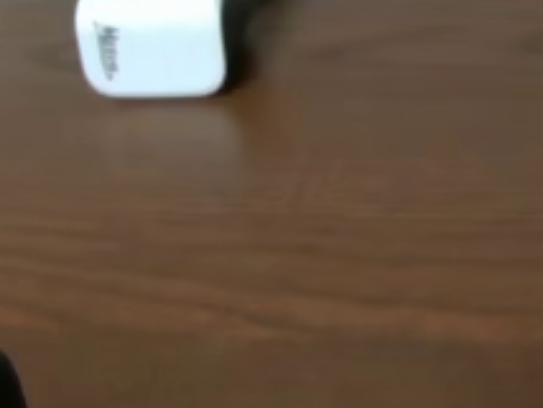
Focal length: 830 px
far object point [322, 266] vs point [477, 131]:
point [477, 131]
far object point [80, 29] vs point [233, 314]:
point [80, 29]
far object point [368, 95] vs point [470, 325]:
point [368, 95]
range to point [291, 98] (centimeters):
49.7
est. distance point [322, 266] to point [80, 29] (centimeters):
22.6
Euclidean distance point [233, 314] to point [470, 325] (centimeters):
9.9
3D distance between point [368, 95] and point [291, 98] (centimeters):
4.6
